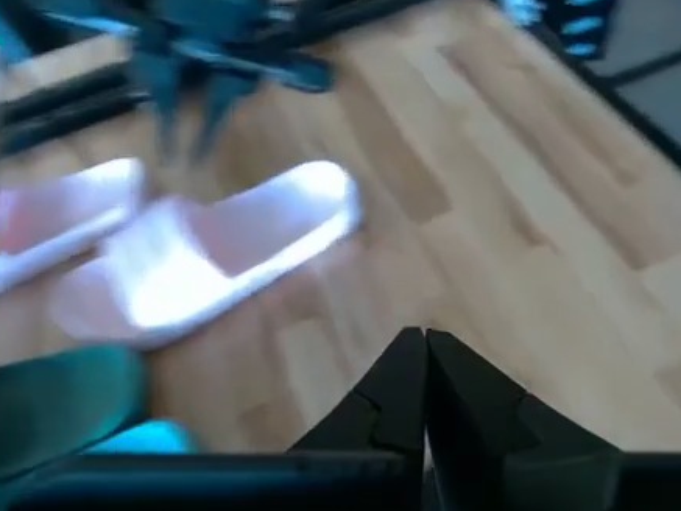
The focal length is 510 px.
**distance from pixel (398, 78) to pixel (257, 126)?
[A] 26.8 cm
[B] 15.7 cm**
B

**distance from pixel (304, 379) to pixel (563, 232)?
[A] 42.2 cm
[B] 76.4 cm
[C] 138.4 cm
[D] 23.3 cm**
D

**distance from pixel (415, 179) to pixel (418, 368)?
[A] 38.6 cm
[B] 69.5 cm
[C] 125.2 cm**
A

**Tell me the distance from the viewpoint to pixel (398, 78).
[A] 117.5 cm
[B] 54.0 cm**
B

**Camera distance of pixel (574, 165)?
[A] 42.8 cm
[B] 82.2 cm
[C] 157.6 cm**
A

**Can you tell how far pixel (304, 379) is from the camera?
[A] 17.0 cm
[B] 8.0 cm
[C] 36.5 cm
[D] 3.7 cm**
C

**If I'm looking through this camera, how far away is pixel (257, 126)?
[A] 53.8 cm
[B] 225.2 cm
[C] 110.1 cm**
A

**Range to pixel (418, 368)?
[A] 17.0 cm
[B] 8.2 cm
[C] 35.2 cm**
B

